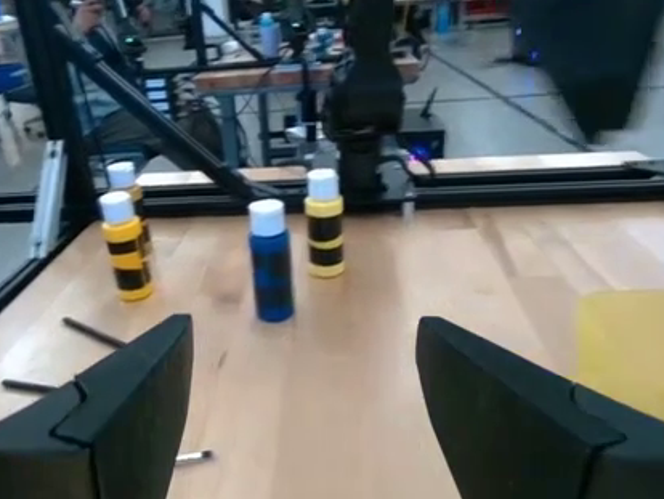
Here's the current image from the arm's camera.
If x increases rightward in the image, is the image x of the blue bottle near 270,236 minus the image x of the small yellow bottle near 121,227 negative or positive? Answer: Positive
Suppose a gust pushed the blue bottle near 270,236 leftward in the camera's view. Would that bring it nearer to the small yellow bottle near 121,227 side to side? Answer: Yes
